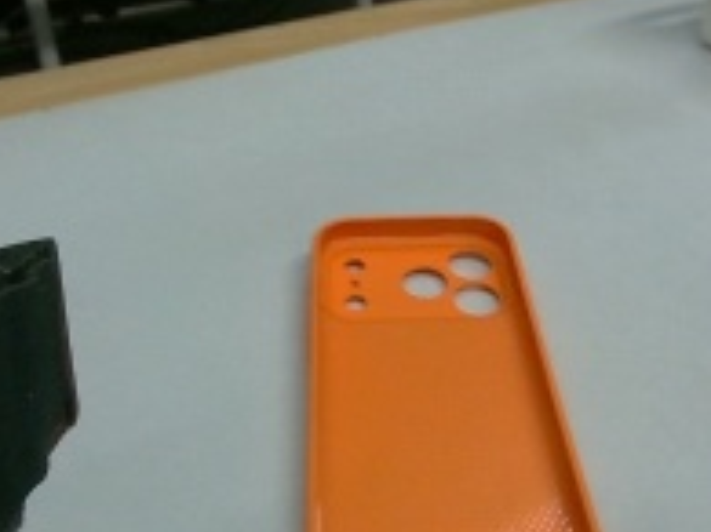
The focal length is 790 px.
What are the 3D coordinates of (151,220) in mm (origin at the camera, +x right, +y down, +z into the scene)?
(-82, -19, 323)

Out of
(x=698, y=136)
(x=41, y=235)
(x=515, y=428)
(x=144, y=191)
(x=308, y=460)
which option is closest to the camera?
(x=308, y=460)

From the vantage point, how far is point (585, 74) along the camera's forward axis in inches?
17.23

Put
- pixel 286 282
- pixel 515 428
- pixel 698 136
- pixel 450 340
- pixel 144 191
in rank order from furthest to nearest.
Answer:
pixel 698 136, pixel 144 191, pixel 286 282, pixel 450 340, pixel 515 428

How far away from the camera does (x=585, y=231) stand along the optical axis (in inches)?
12.54

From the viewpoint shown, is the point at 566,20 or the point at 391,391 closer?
the point at 391,391

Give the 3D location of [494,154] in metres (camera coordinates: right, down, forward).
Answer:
(0.065, -0.052, 0.366)

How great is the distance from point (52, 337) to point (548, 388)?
0.603ft

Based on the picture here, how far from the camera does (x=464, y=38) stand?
18.85 inches

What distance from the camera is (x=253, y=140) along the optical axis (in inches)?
14.86

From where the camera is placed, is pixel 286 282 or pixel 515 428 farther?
pixel 286 282

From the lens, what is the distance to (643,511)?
21.4 cm

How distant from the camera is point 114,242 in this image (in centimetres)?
31.1

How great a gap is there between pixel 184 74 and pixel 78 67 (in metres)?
0.069

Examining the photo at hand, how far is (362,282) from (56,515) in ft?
0.417

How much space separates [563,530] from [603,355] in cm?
7.2

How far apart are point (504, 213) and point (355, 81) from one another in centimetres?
14.1

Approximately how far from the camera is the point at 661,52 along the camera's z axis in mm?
464

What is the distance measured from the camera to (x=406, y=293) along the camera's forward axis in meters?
0.286

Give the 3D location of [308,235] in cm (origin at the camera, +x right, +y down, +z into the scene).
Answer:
(-1.9, -1.3, 31.6)

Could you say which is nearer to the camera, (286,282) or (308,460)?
(308,460)

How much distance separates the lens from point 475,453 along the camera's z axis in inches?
8.99

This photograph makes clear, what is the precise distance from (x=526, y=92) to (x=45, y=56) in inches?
57.73
